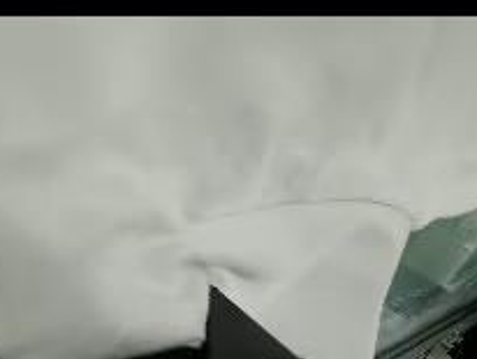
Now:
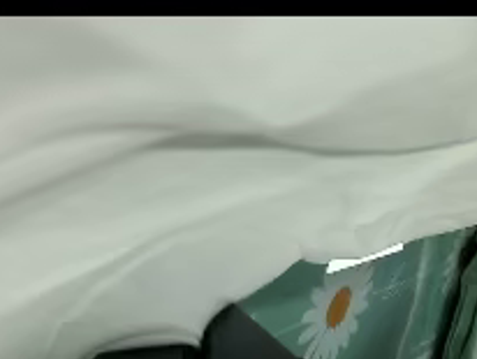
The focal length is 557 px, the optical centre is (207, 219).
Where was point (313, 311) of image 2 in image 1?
out of view
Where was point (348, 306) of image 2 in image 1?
out of view
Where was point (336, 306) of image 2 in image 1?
out of view
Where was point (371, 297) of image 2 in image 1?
out of view
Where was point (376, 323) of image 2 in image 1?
out of view
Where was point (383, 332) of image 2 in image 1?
out of view
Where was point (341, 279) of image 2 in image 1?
out of view
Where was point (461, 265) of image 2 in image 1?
out of view
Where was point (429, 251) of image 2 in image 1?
out of view
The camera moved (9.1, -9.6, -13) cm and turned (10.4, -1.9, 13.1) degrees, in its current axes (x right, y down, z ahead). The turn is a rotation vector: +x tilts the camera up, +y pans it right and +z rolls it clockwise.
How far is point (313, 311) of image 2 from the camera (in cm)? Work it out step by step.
Match in image 1: out of view, so can't triangulate
Depth by eye ~ 46.2 cm
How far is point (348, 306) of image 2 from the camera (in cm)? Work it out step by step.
Match in image 1: out of view, so can't triangulate
Depth by eye ~ 50.5 cm
